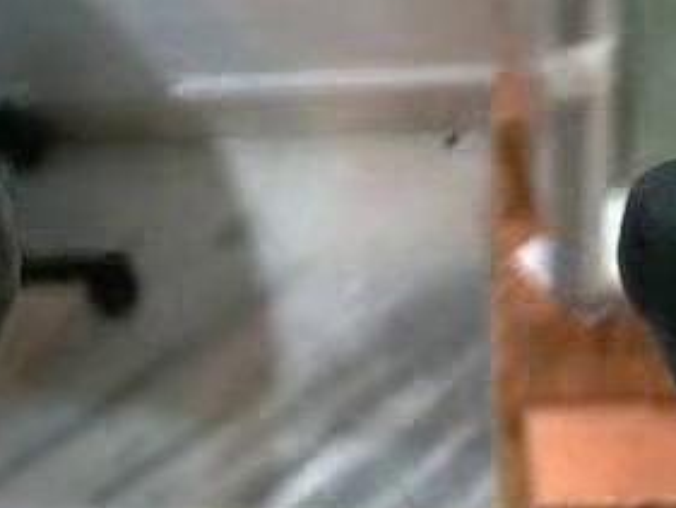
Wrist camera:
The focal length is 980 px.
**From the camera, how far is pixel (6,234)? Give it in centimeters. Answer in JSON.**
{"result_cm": 10.0}

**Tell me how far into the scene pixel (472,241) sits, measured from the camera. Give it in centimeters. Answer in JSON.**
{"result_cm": 100.3}

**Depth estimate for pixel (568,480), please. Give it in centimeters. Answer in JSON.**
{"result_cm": 77.8}

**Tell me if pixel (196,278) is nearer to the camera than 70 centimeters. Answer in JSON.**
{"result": false}

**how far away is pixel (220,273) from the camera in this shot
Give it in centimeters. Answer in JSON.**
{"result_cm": 101.7}

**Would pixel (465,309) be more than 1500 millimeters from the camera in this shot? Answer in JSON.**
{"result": false}

